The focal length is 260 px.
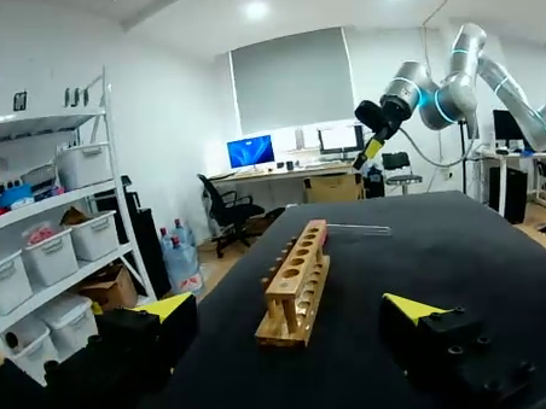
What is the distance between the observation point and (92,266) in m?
1.148

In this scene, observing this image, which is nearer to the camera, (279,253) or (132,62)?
(279,253)

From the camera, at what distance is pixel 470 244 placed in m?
0.420

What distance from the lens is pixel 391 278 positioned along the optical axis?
1.276ft

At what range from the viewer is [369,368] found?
21.9cm

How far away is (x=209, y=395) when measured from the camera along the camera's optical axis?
21.3 cm

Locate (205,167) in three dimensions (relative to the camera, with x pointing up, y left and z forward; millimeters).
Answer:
(461, 831, 3052)

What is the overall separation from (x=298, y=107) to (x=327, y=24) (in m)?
1.085

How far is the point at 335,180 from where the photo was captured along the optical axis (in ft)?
6.499

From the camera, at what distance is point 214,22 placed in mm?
2018

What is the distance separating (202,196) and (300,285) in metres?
2.862

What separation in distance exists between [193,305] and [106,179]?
5.089 feet

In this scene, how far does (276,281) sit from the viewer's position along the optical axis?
29.5 centimetres

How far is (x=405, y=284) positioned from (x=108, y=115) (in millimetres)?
1714

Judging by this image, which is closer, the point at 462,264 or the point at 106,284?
the point at 462,264

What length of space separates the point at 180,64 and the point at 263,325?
9.891ft

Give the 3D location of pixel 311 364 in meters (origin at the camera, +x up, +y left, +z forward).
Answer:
(-0.182, -0.041, 0.245)

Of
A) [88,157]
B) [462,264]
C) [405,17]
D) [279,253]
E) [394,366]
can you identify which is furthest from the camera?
[405,17]

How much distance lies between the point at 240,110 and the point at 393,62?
6.519 ft

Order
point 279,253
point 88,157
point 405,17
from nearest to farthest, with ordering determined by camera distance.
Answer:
point 279,253 < point 88,157 < point 405,17

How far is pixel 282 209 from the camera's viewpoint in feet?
10.260

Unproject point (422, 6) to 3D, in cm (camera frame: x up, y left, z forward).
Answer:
(200.0, -145.4, 162.9)
